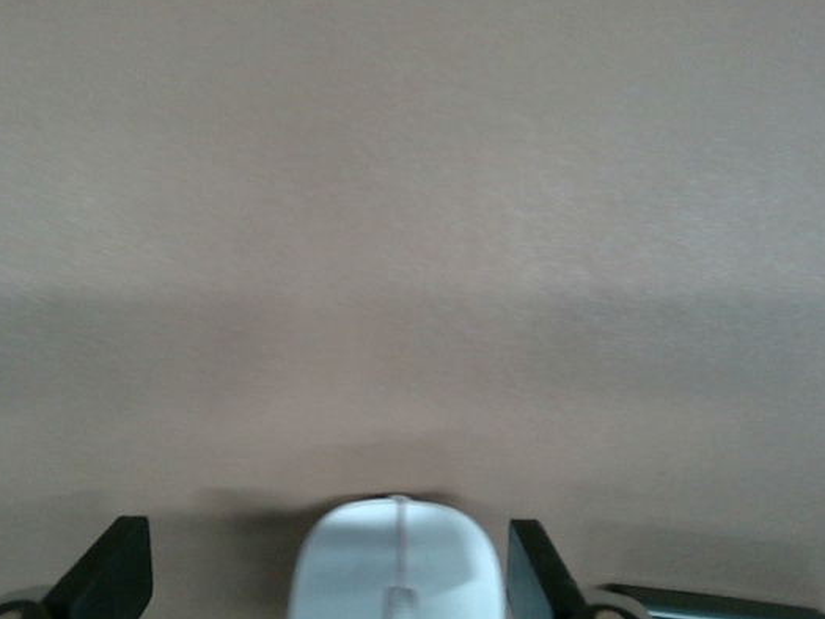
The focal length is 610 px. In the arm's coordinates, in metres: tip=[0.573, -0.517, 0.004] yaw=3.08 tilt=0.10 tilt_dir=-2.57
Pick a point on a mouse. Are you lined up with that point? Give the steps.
Mouse: at (395, 602)
Going straight down, the gripper lands at: (329, 557)
Gap right in the picture ≈ 0.016 m
Gap up in the picture ≈ -0.007 m
Picture right, in the arm's axes = (cos(yaw), sin(yaw)) = (cos(3.08), sin(3.08)) = (-0.998, 0.062)
Picture up, in the arm's axes = (-sin(yaw), cos(yaw)) = (-0.062, -0.998)
Move = gap right × picture right + gap up × picture up = 0.016 × (-0.998, 0.062) + (-0.007) × (-0.062, -0.998) = (-0.016, 0.008) m
Goal = tip + move = (0.573, -0.517) + (-0.016, 0.008) = (0.557, -0.509) m
Distance to move = √((-0.016)² + 0.008²) = 0.018 m
Lined up (within 0.02 m)? 0.018 < 0.02, so yes
